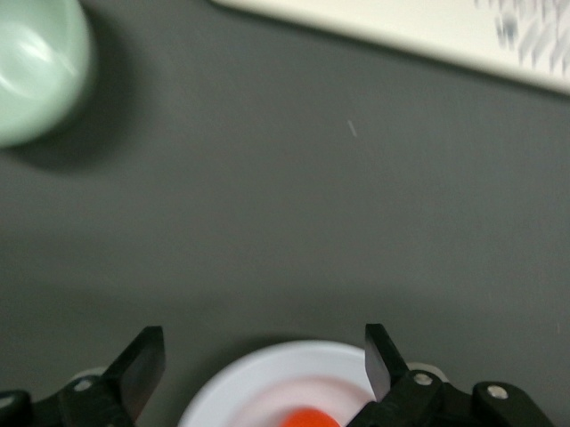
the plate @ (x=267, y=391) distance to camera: 0.297 m
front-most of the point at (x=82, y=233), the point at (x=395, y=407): the point at (x=395, y=407)
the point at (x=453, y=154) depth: 0.304 m
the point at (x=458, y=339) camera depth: 0.323 m
